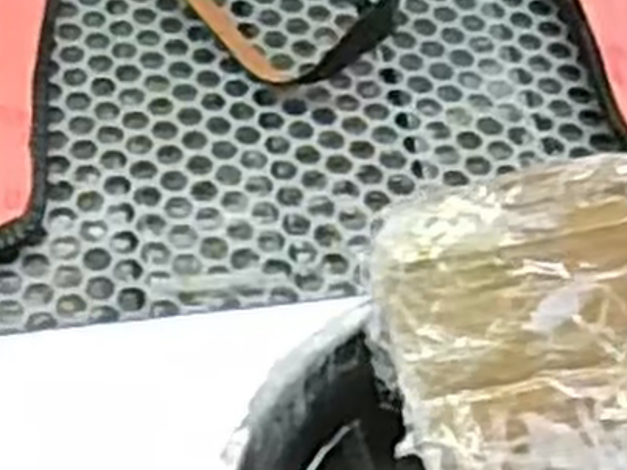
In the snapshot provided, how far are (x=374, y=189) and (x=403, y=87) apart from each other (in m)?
0.067

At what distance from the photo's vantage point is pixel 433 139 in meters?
0.568

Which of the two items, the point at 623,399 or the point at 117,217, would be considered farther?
the point at 117,217

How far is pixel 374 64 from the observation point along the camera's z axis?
0.592 m

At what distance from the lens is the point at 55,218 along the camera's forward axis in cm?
52.0

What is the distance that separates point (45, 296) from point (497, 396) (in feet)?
0.671

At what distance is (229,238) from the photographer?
20.69 inches

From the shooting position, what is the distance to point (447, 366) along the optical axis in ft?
1.310

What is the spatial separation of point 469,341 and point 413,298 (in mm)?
24

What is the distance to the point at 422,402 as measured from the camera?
39.2 cm

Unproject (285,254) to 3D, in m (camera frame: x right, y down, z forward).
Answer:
(-0.013, 0.009, 0.525)

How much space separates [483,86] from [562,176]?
158mm

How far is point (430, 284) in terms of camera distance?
41.2 cm

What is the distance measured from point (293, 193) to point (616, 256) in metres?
0.167

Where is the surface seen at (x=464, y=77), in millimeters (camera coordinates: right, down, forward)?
(74, -78, 593)

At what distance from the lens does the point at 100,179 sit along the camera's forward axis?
53.5 cm

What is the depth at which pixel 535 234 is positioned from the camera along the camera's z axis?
424 millimetres

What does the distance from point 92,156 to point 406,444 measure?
0.229m

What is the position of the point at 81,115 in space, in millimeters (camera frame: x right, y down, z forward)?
(-109, -56, 554)
